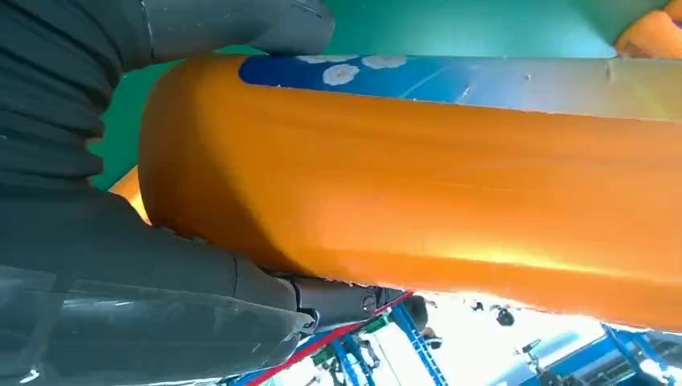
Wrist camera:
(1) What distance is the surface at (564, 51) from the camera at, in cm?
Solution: 60.7 cm.
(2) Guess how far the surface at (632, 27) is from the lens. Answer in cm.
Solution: 65.4 cm.
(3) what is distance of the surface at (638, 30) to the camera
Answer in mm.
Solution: 650 mm.
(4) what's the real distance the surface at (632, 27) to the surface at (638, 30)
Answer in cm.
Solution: 1.2 cm.
